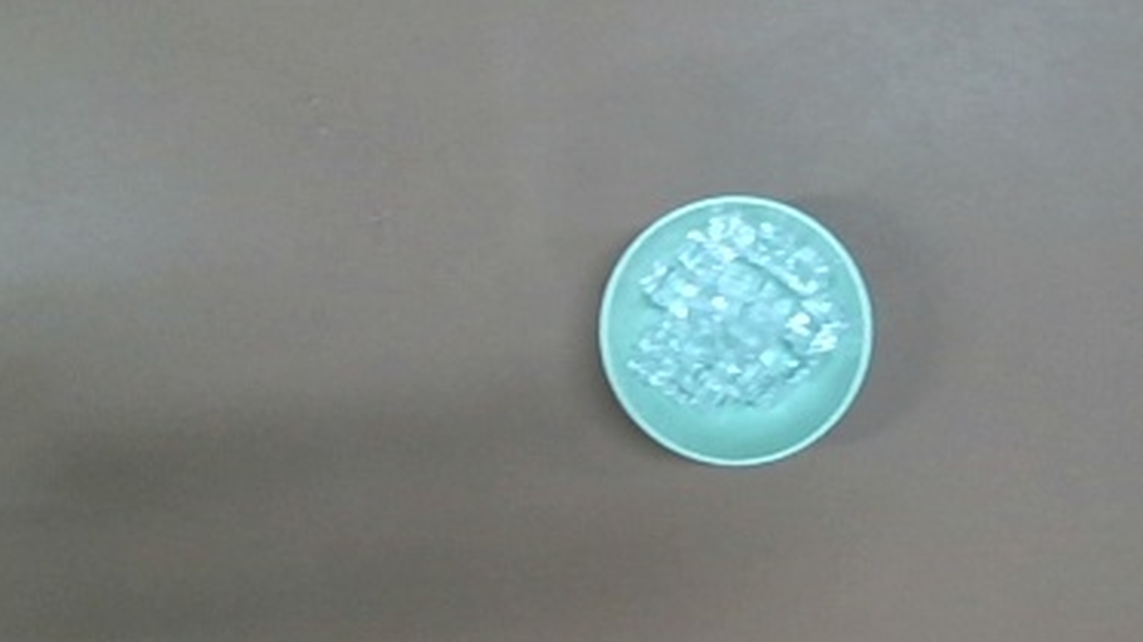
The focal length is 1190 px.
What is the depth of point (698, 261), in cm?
60.6
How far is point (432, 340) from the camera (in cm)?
64.6
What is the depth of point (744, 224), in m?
0.599
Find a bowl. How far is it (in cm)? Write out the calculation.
Pixel: (618, 331)
Endpoints: (600, 331), (872, 331)
Size in pixels = 872 - 600 = 272 px
Actual size ~ 13.7 cm
Depth = focal length * actual size / size in pixels = 1190 * 13.7 / 272 = 59.9 cm
